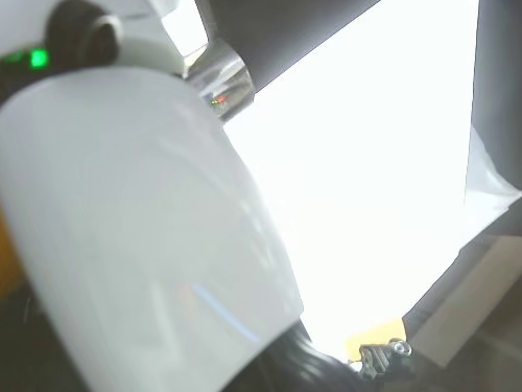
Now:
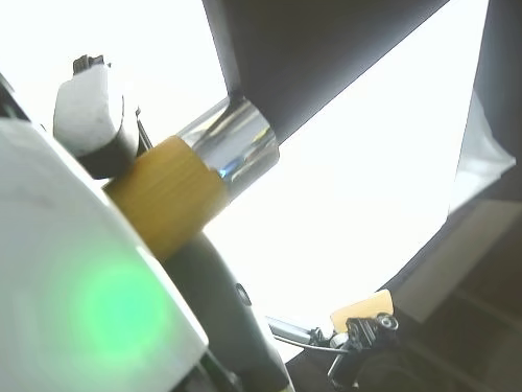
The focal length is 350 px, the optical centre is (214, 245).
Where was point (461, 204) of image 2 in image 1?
[472, 238]
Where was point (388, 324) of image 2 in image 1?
[402, 349]
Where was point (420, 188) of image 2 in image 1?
[428, 222]
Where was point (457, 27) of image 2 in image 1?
[449, 72]
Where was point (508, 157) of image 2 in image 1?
[515, 190]
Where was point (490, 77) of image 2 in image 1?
[486, 116]
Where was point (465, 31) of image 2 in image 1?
[456, 75]
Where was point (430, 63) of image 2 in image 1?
[427, 103]
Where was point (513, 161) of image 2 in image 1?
[519, 194]
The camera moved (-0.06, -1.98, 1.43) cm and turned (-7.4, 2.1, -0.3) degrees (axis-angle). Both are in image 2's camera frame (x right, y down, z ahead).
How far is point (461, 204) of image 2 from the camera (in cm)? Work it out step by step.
In image 1: (472, 238)
Lens distortion: too large to triangulate
Estimated depth ≈ 69.8 cm
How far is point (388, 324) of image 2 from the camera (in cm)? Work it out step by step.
In image 1: (402, 349)
Lens distortion: too large to triangulate
Estimated depth ≈ 33.4 cm
